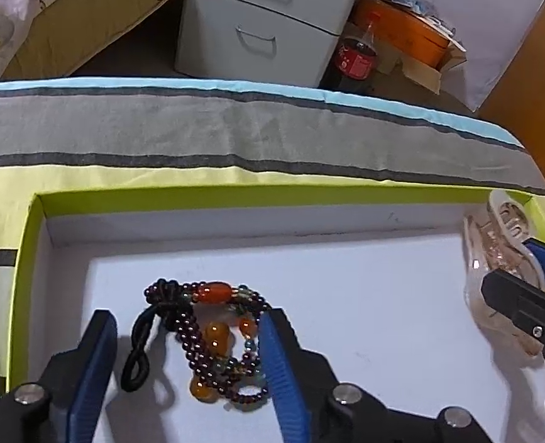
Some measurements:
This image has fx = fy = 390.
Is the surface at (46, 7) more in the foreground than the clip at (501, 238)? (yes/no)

No.

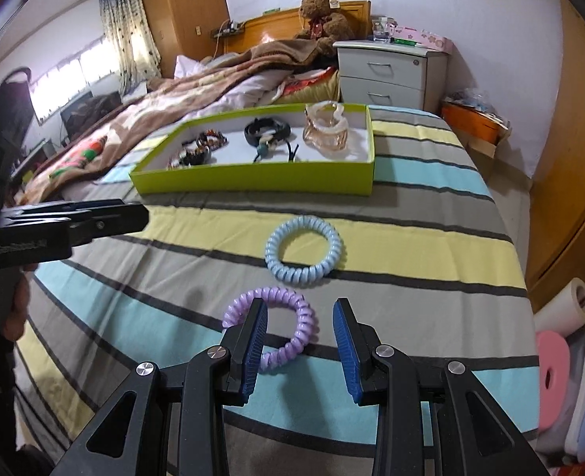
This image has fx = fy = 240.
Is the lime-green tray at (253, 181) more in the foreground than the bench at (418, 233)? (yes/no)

No.

